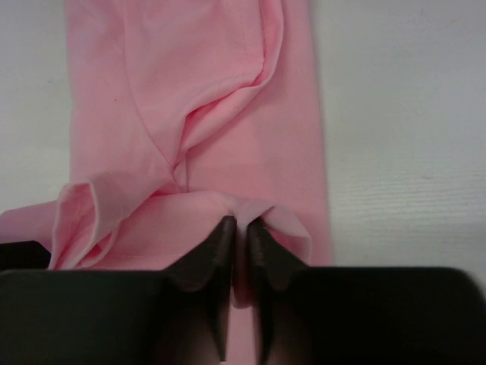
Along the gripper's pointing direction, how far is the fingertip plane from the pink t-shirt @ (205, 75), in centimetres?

Estimated 9 cm.

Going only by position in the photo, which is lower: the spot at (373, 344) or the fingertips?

The spot at (373, 344) is lower in the photo.

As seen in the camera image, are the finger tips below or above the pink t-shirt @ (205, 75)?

The finger tips appear below the pink t-shirt @ (205, 75) in the camera image.

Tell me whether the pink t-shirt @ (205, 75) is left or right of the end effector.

The pink t-shirt @ (205, 75)? left.

